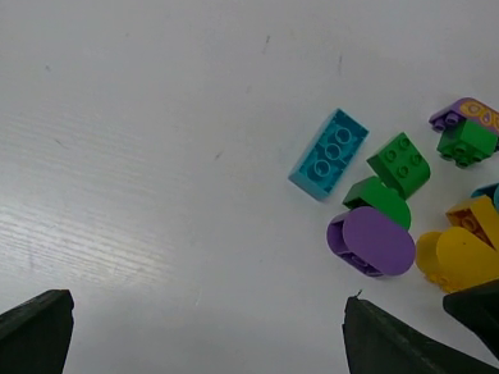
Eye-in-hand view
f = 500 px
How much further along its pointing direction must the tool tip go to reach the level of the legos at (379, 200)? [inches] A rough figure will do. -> I'd say 7 in.
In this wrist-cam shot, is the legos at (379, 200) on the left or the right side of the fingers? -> Confirmed: right.
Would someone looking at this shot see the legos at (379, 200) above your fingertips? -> Yes.
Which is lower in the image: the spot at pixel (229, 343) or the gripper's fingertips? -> In the image, the spot at pixel (229, 343) appears lower than the gripper's fingertips.
